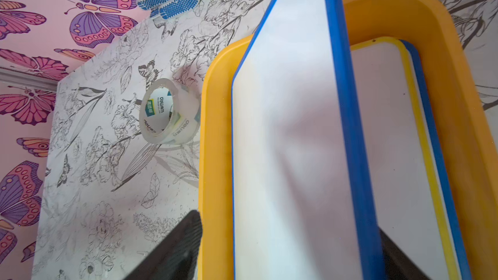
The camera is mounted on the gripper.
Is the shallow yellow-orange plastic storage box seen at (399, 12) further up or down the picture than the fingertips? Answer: Up.
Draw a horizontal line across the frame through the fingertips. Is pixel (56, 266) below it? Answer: Yes.
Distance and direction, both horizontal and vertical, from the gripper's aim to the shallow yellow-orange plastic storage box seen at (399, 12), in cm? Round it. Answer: Right by 11 cm, then up by 8 cm.
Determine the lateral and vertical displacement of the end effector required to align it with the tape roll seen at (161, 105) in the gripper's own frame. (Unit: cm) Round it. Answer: Left by 21 cm, then down by 7 cm.
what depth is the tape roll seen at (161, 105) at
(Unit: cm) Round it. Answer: 37 cm.
